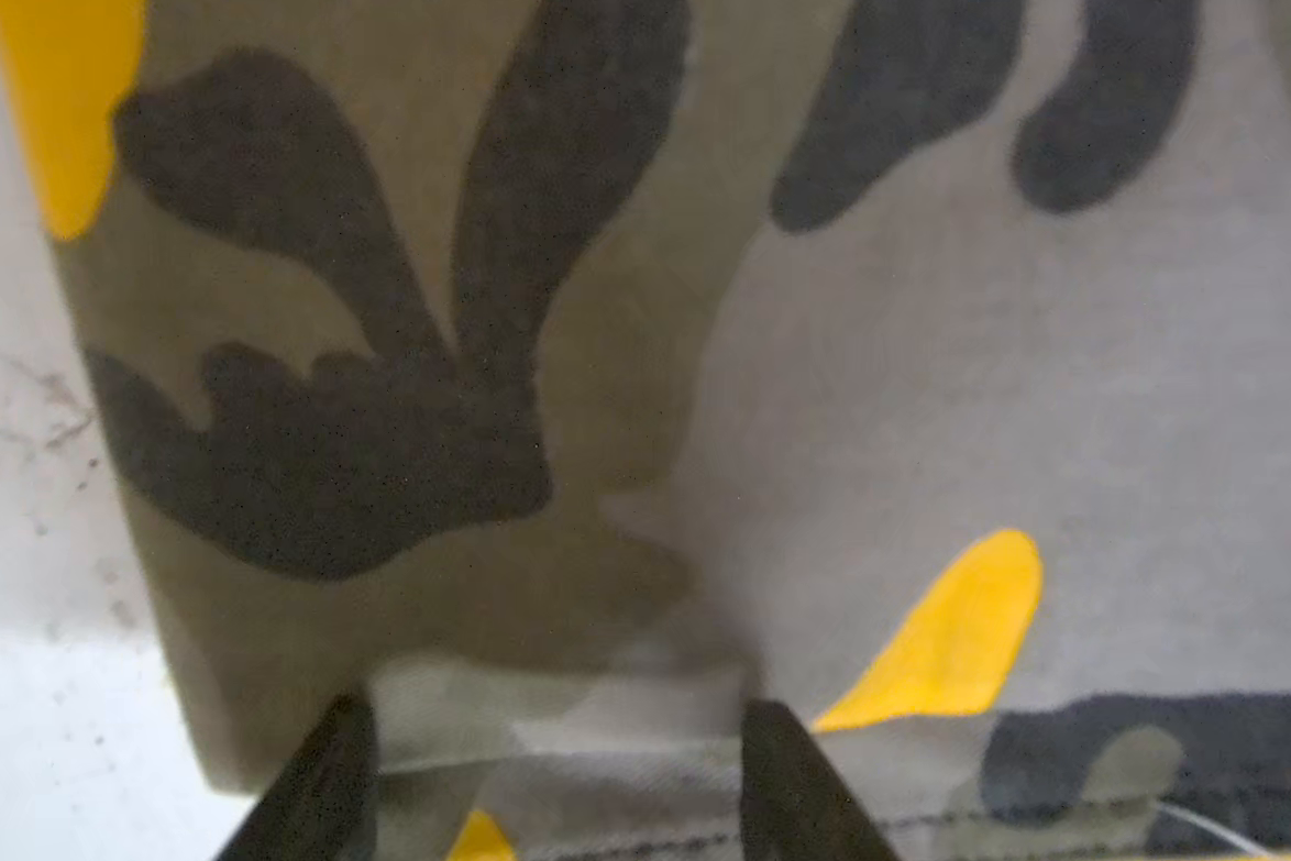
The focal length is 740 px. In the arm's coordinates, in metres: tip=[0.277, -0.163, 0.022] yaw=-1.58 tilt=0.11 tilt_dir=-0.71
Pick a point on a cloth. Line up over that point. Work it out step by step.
Cloth: pixel (823, 165)
Where the gripper would land: (550, 712)
Offset right in the image ≈ 0.025 m
Offset up in the image ≈ 0.069 m
Image right, in the arm's axes = (cos(yaw), sin(yaw)) = (cos(-1.58), sin(-1.58)) = (-0.009, -1.000)
Image up, in the arm's axes = (-sin(yaw), cos(yaw)) = (1.000, -0.009)
Move = offset right · image right + offset up · image up = 0.025 · (-0.009, -1.000) + 0.069 · (1.000, -0.009) = (0.069, -0.026) m
Target = tip + move = (0.277, -0.163) + (0.069, -0.026) = (0.346, -0.189) m
Distance to move = √(0.069² + (-0.026)²) = 0.074 m
Lined up already (within 0.02 m)? 0.074 ≥ 0.02, so no
